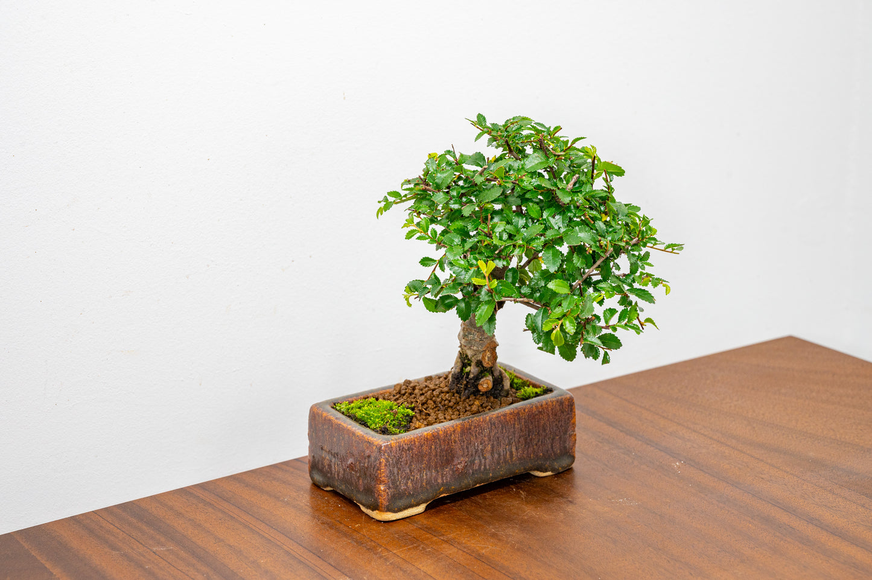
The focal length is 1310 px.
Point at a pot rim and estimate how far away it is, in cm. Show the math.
Position in the image: (441, 425)
Edges: (312, 405), (568, 391)
Size in pixels = sqrt((568 - 312)**2 + (405 - 391)**2) = 256 px
Real size ~ 14.8 cm
Distance = focal length * real size / size in pixels = 1310 * 14.8 / 256 = 75.7 cm
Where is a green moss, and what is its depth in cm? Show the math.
Position in the image: (378, 414)
Edges: (333, 405), (411, 421)
Size in pixels = sqrt((411 - 333)**2 + (421 - 405)**2) = 80 px
Real size ~ 4.5 cm
Distance = focal length * real size / size in pixels = 1310 * 4.5 / 80 = 73.7 cm
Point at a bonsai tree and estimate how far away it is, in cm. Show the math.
Position in the image: (527, 248)
Edges: (425, 166), (640, 331)
Size in pixels = sqrt((640 - 425)**2 + (331 - 166)**2) = 271 px
Real size ~ 14.8 cm
Distance = focal length * real size / size in pixels = 1310 * 14.8 / 271 = 71.5 cm
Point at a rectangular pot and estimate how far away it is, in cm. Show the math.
Position in the image: (437, 452)
Edges: (309, 470), (573, 433)
Size in pixels = sqrt((573 - 309)**2 + (470 - 433)**2) = 267 px
Real size ~ 15.0 cm
Distance = focal length * real size / size in pixels = 1310 * 15.0 / 267 = 73.6 cm
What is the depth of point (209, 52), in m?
0.782
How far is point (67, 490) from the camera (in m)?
0.788
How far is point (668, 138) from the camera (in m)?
1.010
